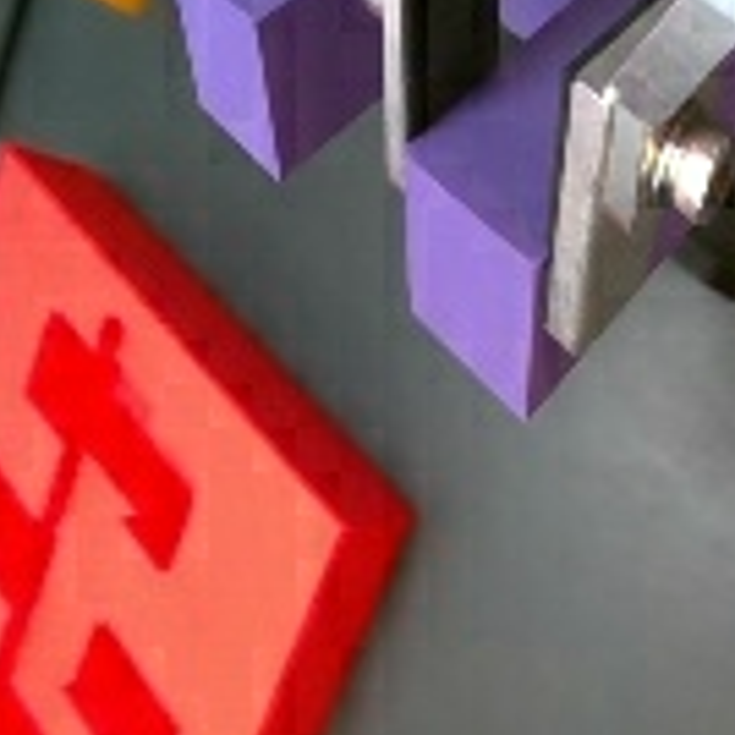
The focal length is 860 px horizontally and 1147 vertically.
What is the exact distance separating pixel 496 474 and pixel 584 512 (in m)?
0.037

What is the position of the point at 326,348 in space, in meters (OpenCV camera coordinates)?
(-0.017, -0.006, 0.379)

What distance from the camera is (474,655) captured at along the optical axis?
1.101ft

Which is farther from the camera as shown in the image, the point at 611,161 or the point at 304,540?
the point at 304,540

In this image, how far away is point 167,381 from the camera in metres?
0.356

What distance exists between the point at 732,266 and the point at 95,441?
28.2cm

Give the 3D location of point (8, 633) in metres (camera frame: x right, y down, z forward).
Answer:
(-0.166, 0.093, 0.414)

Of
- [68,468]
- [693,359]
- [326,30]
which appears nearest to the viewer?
[326,30]

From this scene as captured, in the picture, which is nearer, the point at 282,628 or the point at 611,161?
the point at 611,161

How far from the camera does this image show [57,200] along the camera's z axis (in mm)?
399

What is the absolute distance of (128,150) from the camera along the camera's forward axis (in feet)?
1.474

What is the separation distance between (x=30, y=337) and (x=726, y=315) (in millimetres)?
298

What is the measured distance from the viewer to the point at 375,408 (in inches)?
14.33

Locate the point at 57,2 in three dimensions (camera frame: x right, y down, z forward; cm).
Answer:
(-16.6, -14.8, 48.4)

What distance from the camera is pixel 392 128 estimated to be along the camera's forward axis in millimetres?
157

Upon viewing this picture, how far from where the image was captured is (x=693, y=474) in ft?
0.954

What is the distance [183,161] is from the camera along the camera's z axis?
42.9 centimetres

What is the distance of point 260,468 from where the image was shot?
12.93 inches

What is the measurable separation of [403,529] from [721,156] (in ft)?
0.816

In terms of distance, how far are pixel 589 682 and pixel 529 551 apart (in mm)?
43

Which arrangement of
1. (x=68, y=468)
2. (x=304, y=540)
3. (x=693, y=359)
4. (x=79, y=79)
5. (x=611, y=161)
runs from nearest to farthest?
(x=611, y=161) → (x=693, y=359) → (x=304, y=540) → (x=68, y=468) → (x=79, y=79)

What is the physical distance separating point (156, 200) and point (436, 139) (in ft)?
1.013
